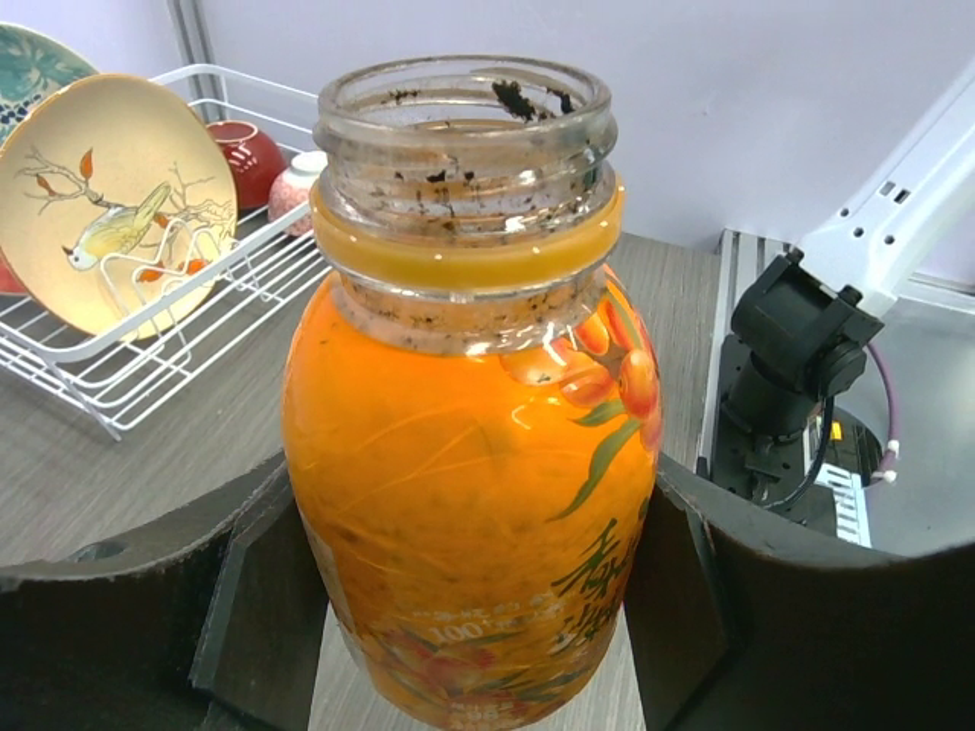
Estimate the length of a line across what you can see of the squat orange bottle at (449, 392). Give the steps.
Physical span ≈ 5.6 cm
Endpoints: (284, 392), (660, 392)
Span in pixels = 660 - 284 = 376 px
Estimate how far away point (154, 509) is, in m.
0.410
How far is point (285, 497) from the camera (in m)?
0.102
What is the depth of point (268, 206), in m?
0.629
